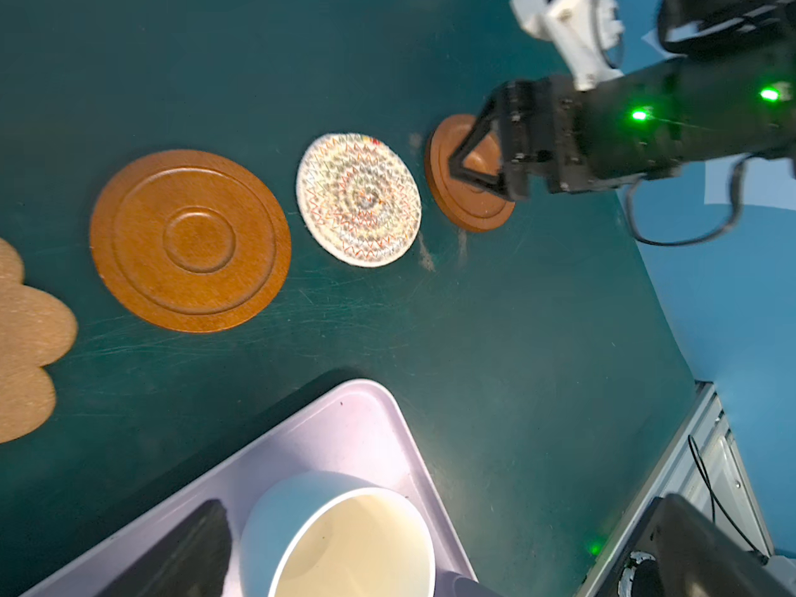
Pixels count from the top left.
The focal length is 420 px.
- camera to the light blue cup located at (334, 545) distance pls
- about 275 mm
- The brown disc located at (191, 232): left or right of the hand?
- left
- Forward distance along the gripper's pointing direction, fingertips to the pale woven round?
- about 264 mm
- Which side of the fingers is the light blue cup located at (334, 545) on, and how far over?
- 67 mm left
- Does the pale woven round appear on the left or right relative to the tool tip?
- left
